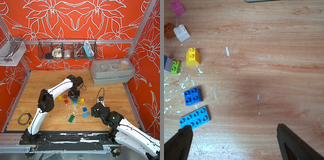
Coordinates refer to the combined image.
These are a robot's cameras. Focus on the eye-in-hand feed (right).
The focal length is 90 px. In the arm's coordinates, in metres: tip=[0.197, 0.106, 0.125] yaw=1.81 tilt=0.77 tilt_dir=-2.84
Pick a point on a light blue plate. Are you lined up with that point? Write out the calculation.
Light blue plate: pixel (194, 117)
Spot straight below the gripper: (237, 117)
Error right in the image: about -0.096 m
Error up in the image: about -0.001 m
Image right, in the arm's axes = (cos(yaw), sin(yaw)) = (cos(1.81), sin(1.81)) = (-0.237, 0.972)
Image up, in the arm's axes = (-sin(yaw), cos(yaw)) = (-0.972, -0.237)
Move = error right * image right + error up * image up = -0.096 * (-0.237, 0.972) + (-0.001) * (-0.972, -0.237) = (0.024, -0.093) m
Target = tip + move = (0.197, 0.106) + (0.024, -0.093) = (0.221, 0.013) m
Distance to move = sqrt(0.024^2 + (-0.093)^2) = 0.096 m
Lined up (within 0.02 m)? 0.096 >= 0.02, so no
